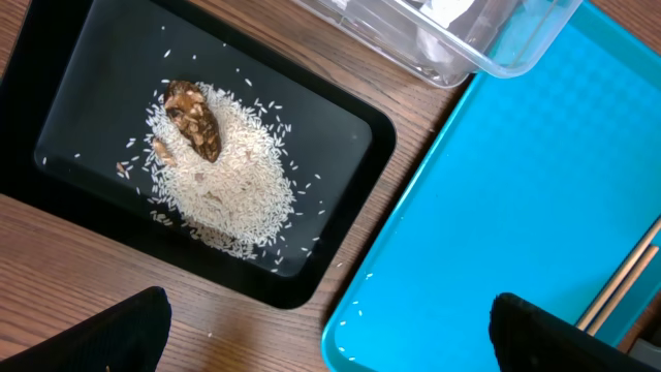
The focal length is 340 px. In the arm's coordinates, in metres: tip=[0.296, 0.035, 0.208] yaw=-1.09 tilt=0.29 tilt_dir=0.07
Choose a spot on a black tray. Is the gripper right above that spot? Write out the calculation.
Black tray: at (88, 68)
Spot straight below the gripper: (302, 179)
Offset right in the picture ≈ -0.169 m
Offset up in the picture ≈ 0.091 m
Picture right, in the arm's axes = (cos(yaw), sin(yaw)) = (cos(-1.09), sin(-1.09)) = (0.462, -0.887)
Picture up, in the arm's axes = (-sin(yaw), cos(yaw)) = (0.887, 0.462)
Move = offset right × picture right + offset up × picture up = -0.169 × (0.462, -0.887) + 0.091 × (0.887, 0.462) = (0.003, 0.192) m
Target = tip + move = (0.296, 0.035) + (0.003, 0.192) = (0.299, 0.227) m
Distance to move = √(0.003² + 0.192²) = 0.192 m
Lined up (within 0.02 m)? 0.192 ≥ 0.02, so no
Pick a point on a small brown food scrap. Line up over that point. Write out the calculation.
Small brown food scrap: at (187, 109)
Spot straight below the gripper: (302, 179)
Offset right in the picture ≈ -0.090 m
Offset up in the picture ≈ 0.059 m
Picture right, in the arm's axes = (cos(yaw), sin(yaw)) = (cos(-1.09), sin(-1.09)) = (0.462, -0.887)
Picture up, in the arm's axes = (-sin(yaw), cos(yaw)) = (0.887, 0.462)
Move = offset right × picture right + offset up × picture up = -0.090 × (0.462, -0.887) + 0.059 × (0.887, 0.462) = (0.011, 0.107) m
Target = tip + move = (0.296, 0.035) + (0.011, 0.107) = (0.307, 0.142) m
Distance to move = √(0.011² + 0.107²) = 0.108 m
Lined up before the move (within 0.02 m)? 0.108 ≥ 0.02, so no
